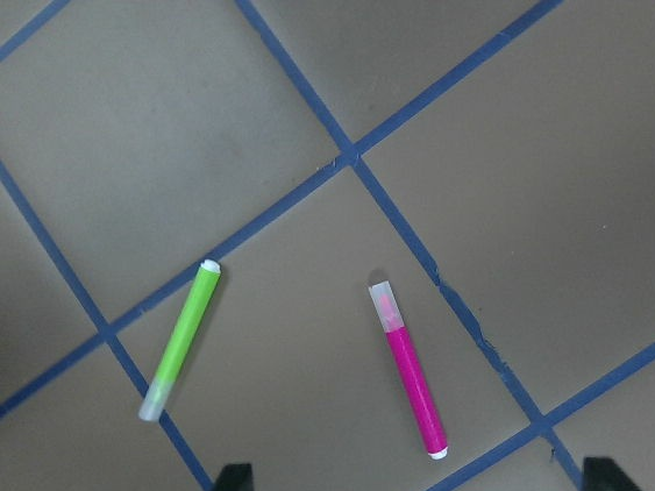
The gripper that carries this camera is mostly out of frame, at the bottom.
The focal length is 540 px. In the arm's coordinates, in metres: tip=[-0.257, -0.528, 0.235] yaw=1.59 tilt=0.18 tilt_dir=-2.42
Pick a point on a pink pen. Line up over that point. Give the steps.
Pink pen: at (401, 346)
Going straight down, the gripper lands at: (431, 367)
Offset right in the picture ≈ -0.020 m
Offset up in the picture ≈ 0.017 m
Picture right, in the arm's axes = (cos(yaw), sin(yaw)) = (cos(1.59), sin(1.59)) = (-0.019, 1.000)
Picture up, in the arm's axes = (-sin(yaw), cos(yaw)) = (-1.000, -0.019)
Move = offset right · picture right + offset up · picture up = -0.020 · (-0.019, 1.000) + 0.017 · (-1.000, -0.019) = (-0.017, -0.020) m
New position = tip + move = (-0.257, -0.528) + (-0.017, -0.020) = (-0.274, -0.548) m
Length of the move = √((-0.017)² + (-0.020)²) = 0.026 m
Already lined up (within 0.02 m)? 0.026 ≥ 0.02, so no
